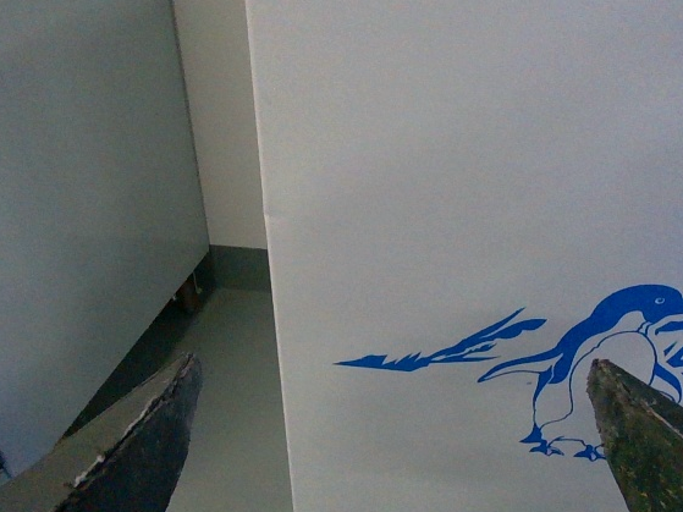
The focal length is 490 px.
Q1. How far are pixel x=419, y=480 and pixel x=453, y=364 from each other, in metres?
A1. about 0.104 m

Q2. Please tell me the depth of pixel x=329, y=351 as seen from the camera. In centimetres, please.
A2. about 29.1 cm

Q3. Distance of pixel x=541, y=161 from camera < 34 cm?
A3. yes

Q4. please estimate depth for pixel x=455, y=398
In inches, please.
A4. about 11.5 in

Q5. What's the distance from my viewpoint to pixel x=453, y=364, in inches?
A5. about 11.0 in

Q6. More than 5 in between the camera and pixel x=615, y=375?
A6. no

